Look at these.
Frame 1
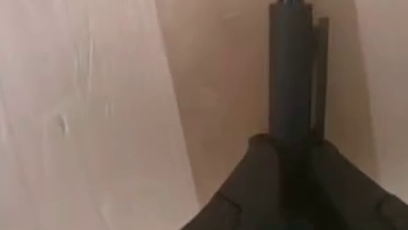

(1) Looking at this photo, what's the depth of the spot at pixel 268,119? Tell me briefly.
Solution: The spot at pixel 268,119 sits about 9.2 cm away.
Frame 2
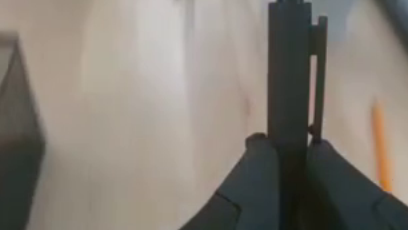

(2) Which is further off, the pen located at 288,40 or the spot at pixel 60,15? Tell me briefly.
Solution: The spot at pixel 60,15, I'd say.
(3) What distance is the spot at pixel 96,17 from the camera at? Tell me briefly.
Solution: It's 44.1 cm away.
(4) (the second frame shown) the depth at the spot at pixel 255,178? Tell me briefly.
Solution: Around 8.4 cm.
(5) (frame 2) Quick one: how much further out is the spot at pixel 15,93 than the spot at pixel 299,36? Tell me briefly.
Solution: My estimate is 17.3 cm.
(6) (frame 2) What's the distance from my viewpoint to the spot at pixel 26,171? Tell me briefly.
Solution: That's 29.4 cm.
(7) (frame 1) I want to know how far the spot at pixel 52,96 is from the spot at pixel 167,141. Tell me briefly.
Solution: Straight line: 2.9 cm.
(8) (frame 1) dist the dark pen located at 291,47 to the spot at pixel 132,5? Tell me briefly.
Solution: Around 3.6 cm.
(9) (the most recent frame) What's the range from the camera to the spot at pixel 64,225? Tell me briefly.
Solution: It's 29.3 cm away.
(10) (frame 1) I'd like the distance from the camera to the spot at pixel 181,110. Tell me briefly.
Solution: Estimated at 9.6 cm.
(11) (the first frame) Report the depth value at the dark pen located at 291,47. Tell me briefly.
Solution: Looks like 8.6 cm.
